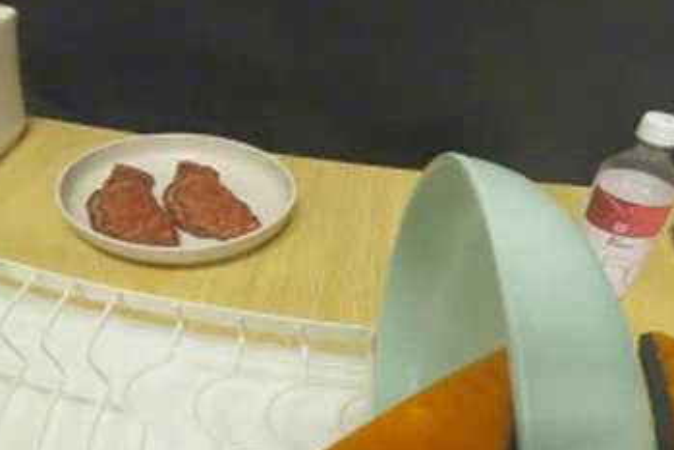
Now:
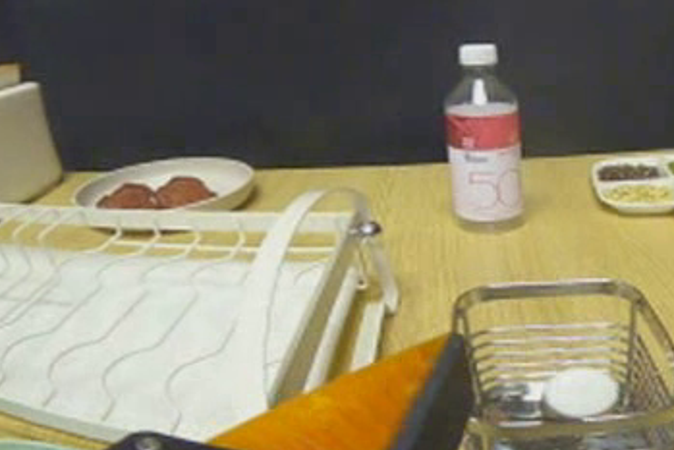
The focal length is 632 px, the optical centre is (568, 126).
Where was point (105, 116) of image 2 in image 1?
[83, 40]
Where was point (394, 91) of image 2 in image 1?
[451, 85]
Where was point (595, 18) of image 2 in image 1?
out of view
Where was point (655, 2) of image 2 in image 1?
out of view
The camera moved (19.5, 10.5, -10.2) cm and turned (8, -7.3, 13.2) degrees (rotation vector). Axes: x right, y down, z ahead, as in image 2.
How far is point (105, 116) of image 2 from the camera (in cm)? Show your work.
Match in image 1: (83, 40)
Lens distortion: too large to triangulate
Depth ≈ 70.5 cm
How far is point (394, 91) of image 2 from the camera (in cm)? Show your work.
Match in image 1: (451, 85)
Lens distortion: too large to triangulate
Depth ≈ 76.6 cm
